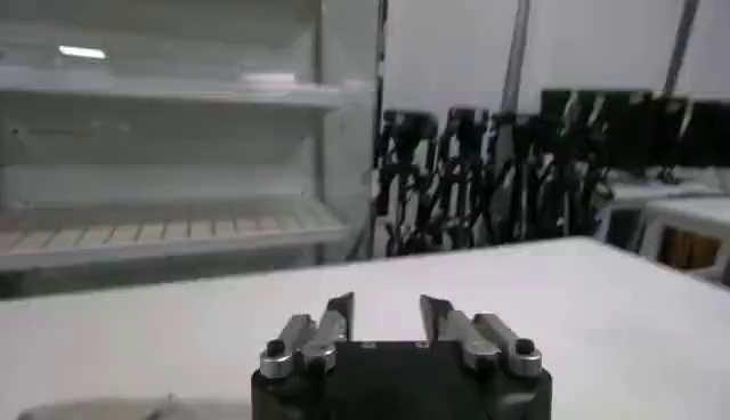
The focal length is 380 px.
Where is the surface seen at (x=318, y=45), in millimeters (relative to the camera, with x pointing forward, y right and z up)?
(1260, -160, 570)

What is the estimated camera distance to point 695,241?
1.826 metres

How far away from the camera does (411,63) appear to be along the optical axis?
1.641 m

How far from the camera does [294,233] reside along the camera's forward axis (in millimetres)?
1003

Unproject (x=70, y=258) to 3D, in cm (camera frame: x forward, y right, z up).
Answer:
(81.6, -64.8, -9.5)

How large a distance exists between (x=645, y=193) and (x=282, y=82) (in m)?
1.560

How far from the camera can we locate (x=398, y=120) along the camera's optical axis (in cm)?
123.8

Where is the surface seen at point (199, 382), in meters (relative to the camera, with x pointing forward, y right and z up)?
(0.368, -0.165, -0.165)

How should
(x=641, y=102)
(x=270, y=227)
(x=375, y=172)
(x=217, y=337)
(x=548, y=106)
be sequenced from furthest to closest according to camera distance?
(x=548, y=106) > (x=641, y=102) > (x=270, y=227) > (x=375, y=172) > (x=217, y=337)

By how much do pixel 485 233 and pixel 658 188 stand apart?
91.3 centimetres

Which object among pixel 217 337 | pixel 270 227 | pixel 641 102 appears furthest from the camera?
pixel 641 102

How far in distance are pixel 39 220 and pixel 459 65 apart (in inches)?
65.33

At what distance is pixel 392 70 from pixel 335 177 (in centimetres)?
57.8

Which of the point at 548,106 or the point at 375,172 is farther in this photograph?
the point at 548,106

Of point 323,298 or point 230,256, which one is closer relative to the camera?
point 323,298

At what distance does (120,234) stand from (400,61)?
1249 millimetres

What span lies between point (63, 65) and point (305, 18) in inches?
28.05

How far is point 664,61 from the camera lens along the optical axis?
7.630 feet

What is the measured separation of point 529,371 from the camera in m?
0.132

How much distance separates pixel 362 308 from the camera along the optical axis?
20.62 inches

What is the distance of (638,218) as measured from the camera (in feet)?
6.840

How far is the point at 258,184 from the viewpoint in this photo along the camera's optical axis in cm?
129.8
